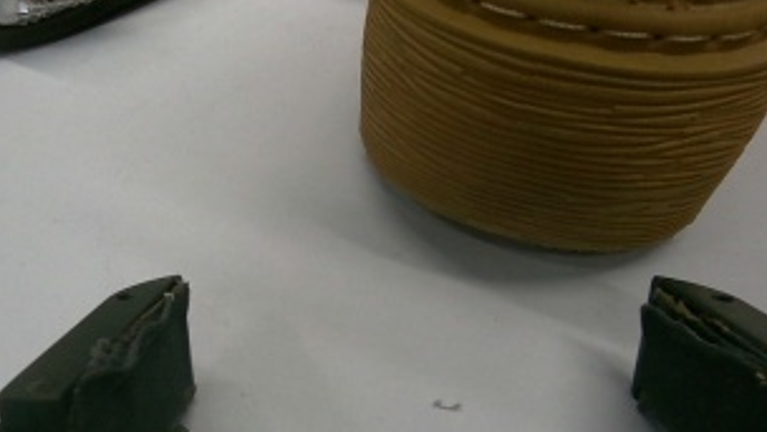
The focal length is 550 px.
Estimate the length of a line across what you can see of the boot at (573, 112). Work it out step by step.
Physical size ~ 7.5 cm
Edges: (362, 112), (765, 112)
Size in the image = 765 - 362 = 403 px
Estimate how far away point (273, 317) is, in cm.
11.1
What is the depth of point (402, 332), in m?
0.109
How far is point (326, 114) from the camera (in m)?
0.152
